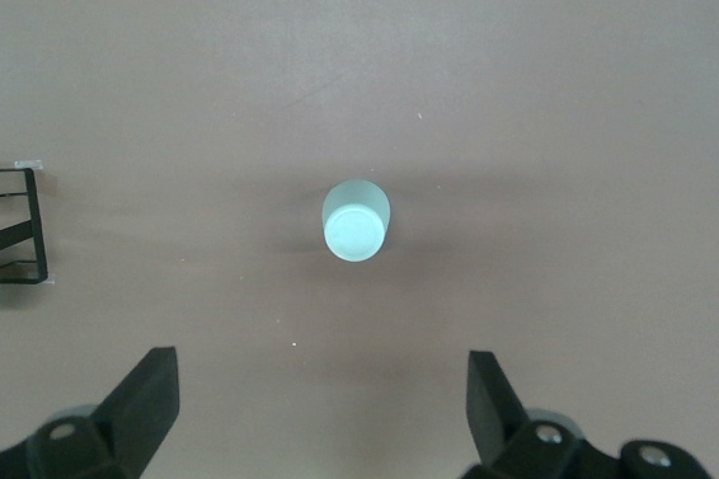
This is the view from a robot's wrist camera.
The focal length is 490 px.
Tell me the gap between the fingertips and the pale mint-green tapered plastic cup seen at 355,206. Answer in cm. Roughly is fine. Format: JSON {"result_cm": 30}
